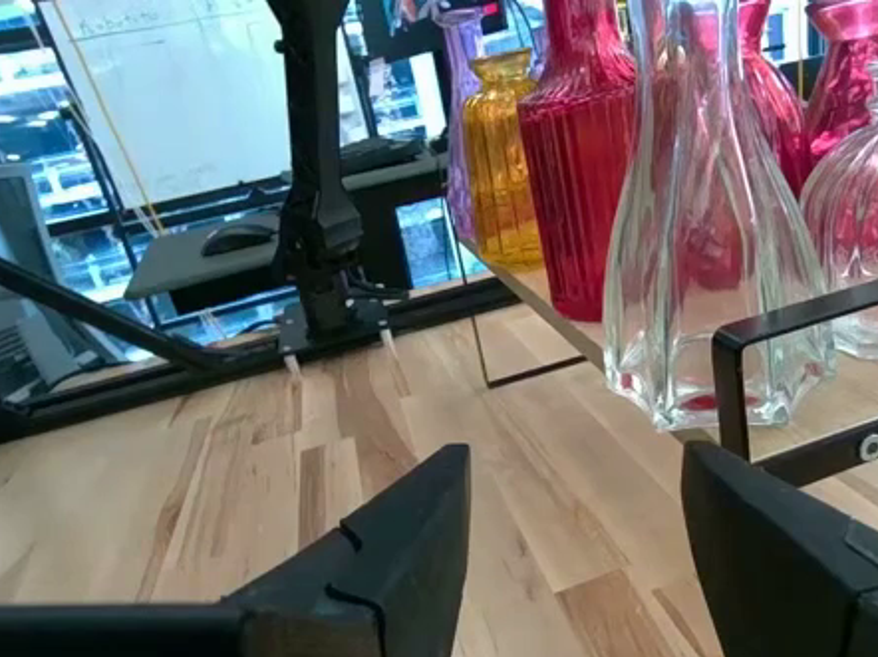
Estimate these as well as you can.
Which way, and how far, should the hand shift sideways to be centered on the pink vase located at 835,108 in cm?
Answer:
11.7 centimetres to the right
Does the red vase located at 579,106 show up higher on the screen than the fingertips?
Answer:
yes
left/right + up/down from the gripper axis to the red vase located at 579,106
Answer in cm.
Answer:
1.1 centimetres to the right and 6.0 centimetres up
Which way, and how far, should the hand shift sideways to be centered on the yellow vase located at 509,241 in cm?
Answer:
1.6 centimetres to the left
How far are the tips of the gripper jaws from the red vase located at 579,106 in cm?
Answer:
16.7 centimetres
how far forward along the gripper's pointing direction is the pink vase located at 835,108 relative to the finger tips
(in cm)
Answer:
18.2 centimetres
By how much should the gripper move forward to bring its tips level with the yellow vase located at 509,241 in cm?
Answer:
27.0 centimetres
